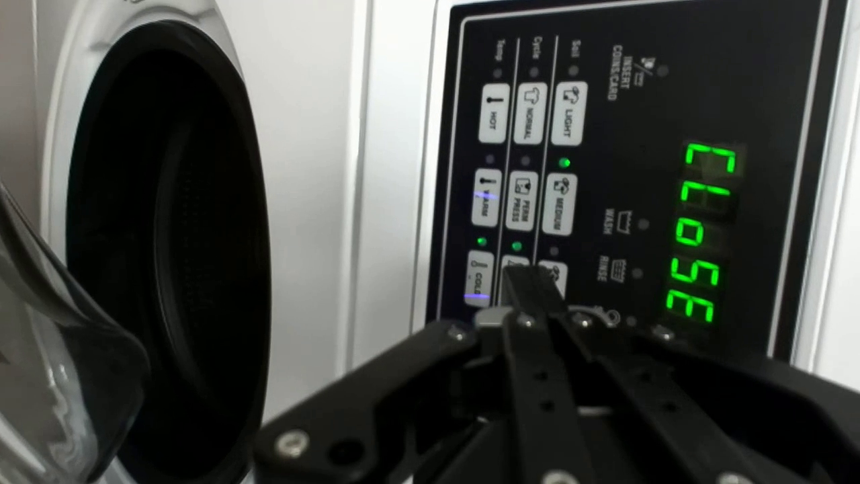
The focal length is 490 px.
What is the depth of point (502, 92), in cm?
21.5
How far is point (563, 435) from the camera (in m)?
0.078
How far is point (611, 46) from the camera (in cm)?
19.1
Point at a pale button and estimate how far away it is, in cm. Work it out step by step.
Pixel: (521, 201)
Edge pixels: (519, 230), (524, 171)
Span in pixels = sqrt((524 - 519)**2 + (230 - 171)**2) = 59 px
Real span ~ 2.5 cm
Distance from the camera = focal length * real span / span in pixels = 490 * 2.5 / 59 = 20.8 cm
